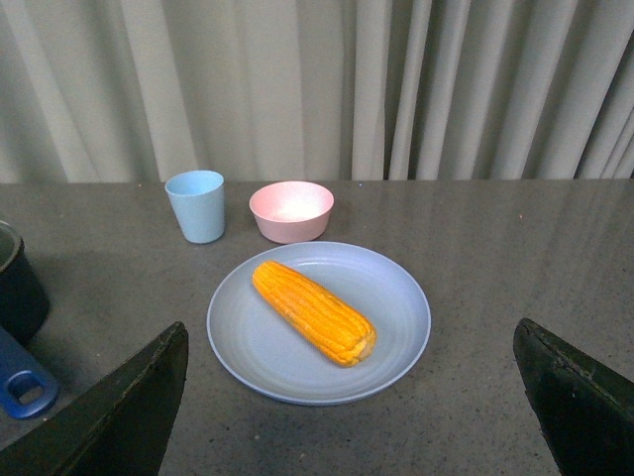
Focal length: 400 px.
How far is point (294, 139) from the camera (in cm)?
66.4
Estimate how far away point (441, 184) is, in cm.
69.8
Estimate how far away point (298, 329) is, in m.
0.380
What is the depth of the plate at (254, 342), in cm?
38.4
